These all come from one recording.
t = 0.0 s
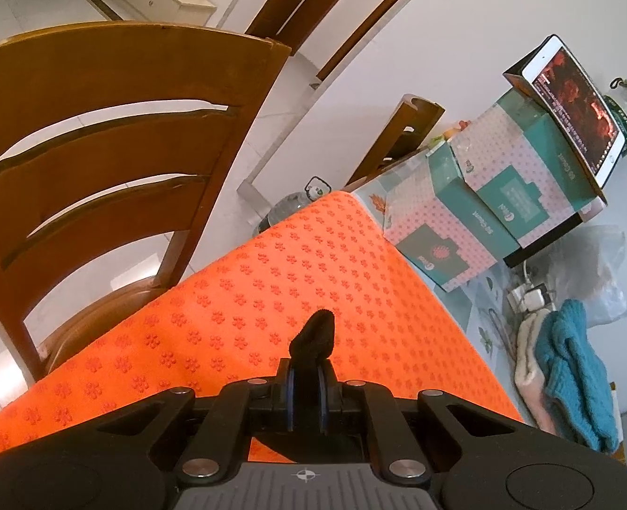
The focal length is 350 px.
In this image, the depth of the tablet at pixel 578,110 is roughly 36.2 centimetres.
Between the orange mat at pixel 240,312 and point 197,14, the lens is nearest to the orange mat at pixel 240,312.
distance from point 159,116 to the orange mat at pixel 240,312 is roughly 26.7 centimetres
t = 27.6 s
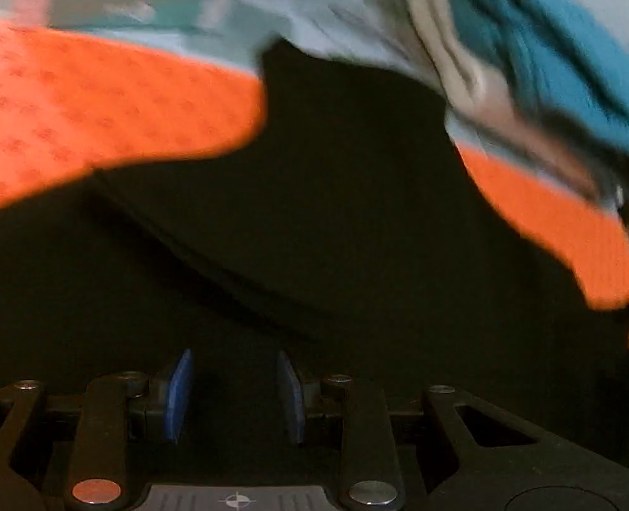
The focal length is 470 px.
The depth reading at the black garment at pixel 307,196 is 26.9 centimetres.
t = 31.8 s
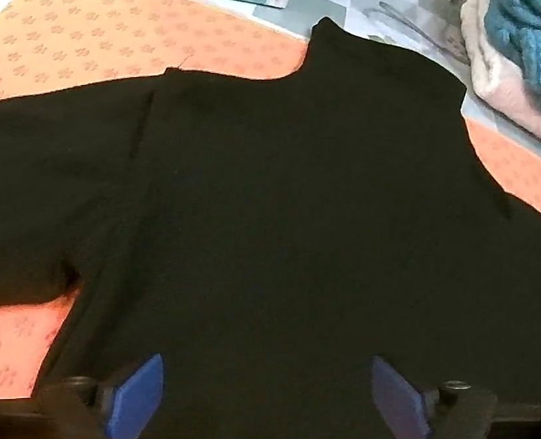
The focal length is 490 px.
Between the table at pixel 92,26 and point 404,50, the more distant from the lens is point 404,50.
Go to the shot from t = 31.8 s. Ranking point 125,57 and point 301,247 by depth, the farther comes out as point 125,57.
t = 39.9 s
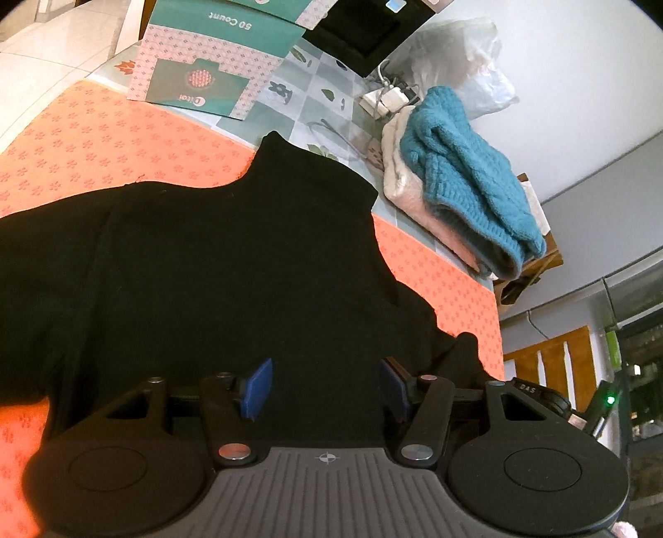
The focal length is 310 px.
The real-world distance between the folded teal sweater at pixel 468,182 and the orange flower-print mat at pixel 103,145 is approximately 47.6 centimetres.
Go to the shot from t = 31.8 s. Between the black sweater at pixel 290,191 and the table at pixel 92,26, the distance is 22.1 centimetres.
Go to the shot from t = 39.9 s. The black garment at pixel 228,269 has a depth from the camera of 25.8 centimetres.
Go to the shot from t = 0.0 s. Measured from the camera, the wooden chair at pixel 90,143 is 30.6 centimetres away.
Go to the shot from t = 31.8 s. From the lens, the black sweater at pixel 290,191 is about 34.1 centimetres away.
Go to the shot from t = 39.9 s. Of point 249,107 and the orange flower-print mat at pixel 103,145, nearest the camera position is the orange flower-print mat at pixel 103,145.
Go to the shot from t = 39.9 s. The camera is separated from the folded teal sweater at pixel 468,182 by 41.5 centimetres.
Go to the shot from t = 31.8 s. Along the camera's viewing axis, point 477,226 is 39.5 centimetres out.
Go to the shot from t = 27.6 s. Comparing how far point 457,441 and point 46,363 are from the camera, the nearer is point 457,441.
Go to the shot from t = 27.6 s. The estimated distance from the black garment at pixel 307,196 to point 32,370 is 17.4 centimetres.
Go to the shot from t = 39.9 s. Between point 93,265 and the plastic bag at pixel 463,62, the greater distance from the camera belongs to the plastic bag at pixel 463,62.
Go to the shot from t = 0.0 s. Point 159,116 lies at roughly 37.9 centimetres from the camera.
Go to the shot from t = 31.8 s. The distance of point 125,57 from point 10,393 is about 26.9 centimetres.
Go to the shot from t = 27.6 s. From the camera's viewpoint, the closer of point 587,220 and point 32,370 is point 32,370.
